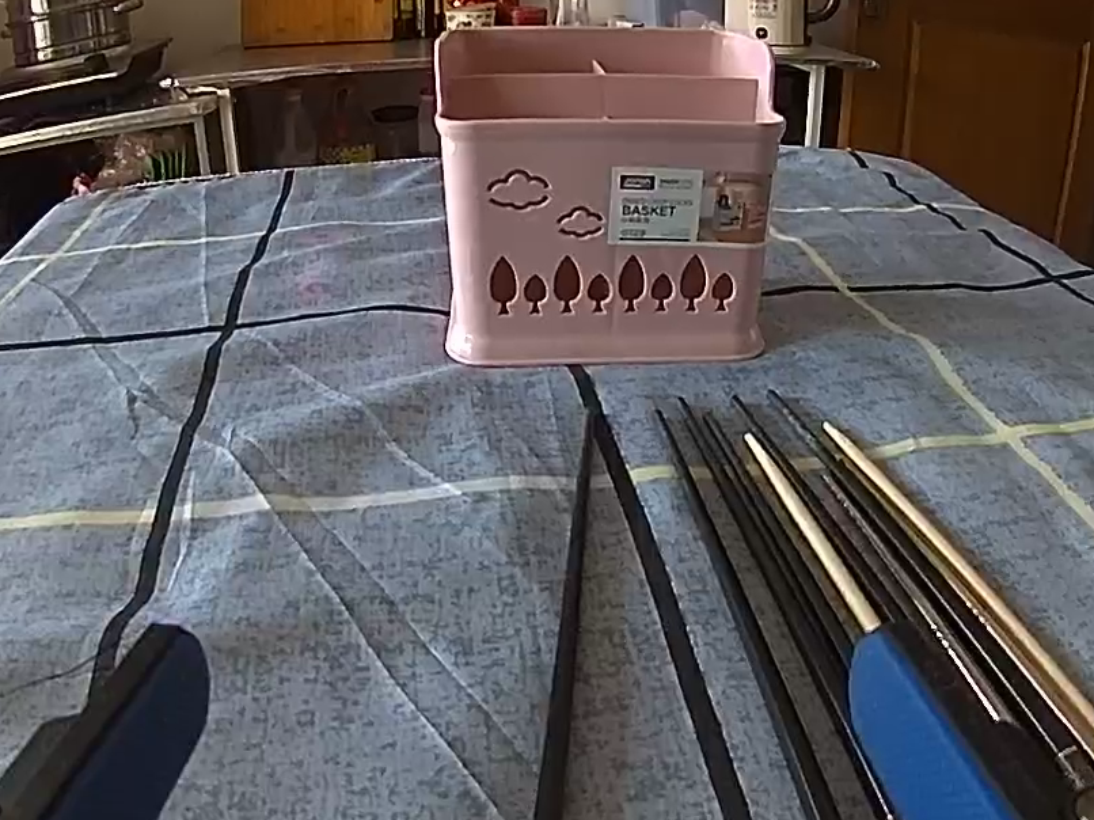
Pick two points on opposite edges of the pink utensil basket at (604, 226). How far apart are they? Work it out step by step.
Actual span ≈ 13.8 cm
Edge pixels: (444, 199), (770, 193)
Apparent span = sqrt((770 - 444)^2 + (199 - 193)^2) = 326 px
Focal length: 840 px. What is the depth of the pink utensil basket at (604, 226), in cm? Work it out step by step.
Distance = focal length * actual span / apparent span = 840 * 13.8 / 326 = 35.6 cm
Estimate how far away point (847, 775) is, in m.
0.18
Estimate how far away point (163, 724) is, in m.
0.09
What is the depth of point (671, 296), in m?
0.36
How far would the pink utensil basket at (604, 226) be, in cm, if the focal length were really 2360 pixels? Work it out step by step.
Distance = focal length * actual span / apparent span = 2360 * 13.8 / 326 = 99.9 cm
